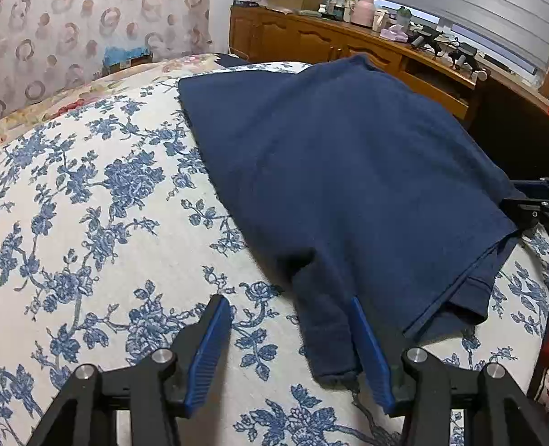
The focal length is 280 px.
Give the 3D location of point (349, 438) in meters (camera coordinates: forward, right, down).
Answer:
(0.095, 0.032, 0.097)

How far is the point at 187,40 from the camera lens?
5.616ft

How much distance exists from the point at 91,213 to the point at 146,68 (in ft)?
4.434

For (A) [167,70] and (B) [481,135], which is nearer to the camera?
(B) [481,135]

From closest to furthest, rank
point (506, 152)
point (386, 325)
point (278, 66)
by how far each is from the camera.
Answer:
point (386, 325), point (278, 66), point (506, 152)

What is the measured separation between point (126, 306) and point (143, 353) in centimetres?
2.9

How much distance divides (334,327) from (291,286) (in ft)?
0.105

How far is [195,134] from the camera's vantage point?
0.748 feet

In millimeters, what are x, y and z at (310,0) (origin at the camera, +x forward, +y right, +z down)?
(1334, 201, -1404)

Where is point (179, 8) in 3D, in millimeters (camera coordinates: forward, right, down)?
(1489, -712, -1550)

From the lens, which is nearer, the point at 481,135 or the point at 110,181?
the point at 110,181

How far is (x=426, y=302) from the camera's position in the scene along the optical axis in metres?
0.127

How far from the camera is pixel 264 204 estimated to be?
16.9 centimetres

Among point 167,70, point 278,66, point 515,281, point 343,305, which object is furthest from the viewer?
point 167,70

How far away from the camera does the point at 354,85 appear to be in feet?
0.911

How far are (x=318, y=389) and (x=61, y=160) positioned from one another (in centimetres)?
28.3

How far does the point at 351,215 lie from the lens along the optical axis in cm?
16.1

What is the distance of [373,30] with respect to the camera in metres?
1.282

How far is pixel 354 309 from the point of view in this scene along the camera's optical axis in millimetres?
105

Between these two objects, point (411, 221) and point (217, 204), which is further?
point (217, 204)

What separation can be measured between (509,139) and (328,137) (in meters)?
0.734

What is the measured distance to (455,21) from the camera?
1.022 meters

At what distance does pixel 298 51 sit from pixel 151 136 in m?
1.614
